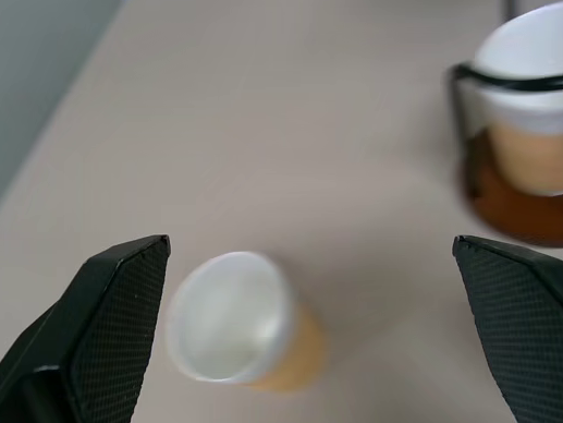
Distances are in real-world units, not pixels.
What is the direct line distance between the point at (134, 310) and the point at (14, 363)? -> approximately 24 mm
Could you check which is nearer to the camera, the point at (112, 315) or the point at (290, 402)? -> the point at (112, 315)
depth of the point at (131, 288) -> approximately 77 mm
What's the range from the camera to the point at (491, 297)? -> approximately 88 mm
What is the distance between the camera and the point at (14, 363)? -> approximately 57 mm
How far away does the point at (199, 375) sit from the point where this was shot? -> approximately 212 mm
